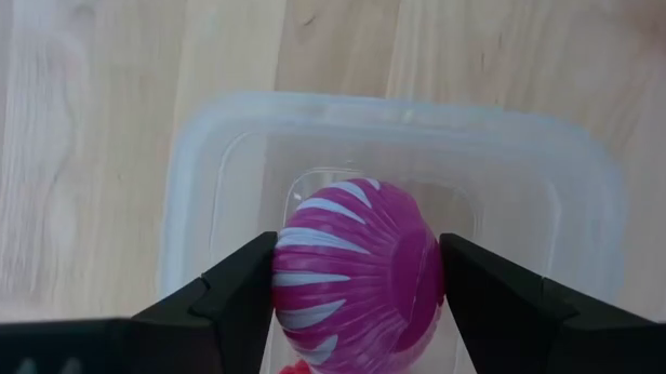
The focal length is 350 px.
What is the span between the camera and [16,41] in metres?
0.176

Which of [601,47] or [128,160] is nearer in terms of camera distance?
[601,47]

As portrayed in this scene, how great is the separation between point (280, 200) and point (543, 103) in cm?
11.2

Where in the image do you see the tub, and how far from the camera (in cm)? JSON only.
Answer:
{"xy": [546, 199], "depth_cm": 13.4}

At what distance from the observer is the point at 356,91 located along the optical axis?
146 mm

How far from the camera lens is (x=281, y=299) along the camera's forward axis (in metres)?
0.086

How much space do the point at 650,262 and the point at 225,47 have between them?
0.627 ft

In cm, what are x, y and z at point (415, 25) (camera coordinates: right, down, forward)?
(3.3, -6.5, 14.0)

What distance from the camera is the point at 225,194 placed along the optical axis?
16.0 centimetres

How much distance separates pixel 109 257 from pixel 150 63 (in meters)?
0.098

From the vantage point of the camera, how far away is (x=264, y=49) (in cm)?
15.3

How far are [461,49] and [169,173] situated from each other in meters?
0.139

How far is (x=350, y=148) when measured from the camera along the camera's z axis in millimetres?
147

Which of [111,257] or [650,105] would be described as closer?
[650,105]

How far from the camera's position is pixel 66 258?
17.8 cm

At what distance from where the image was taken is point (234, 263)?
82mm

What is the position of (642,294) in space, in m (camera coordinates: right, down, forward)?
(0.116, 0.040, 0.130)

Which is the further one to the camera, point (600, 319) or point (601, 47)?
point (601, 47)

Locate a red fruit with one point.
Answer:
(292, 373)
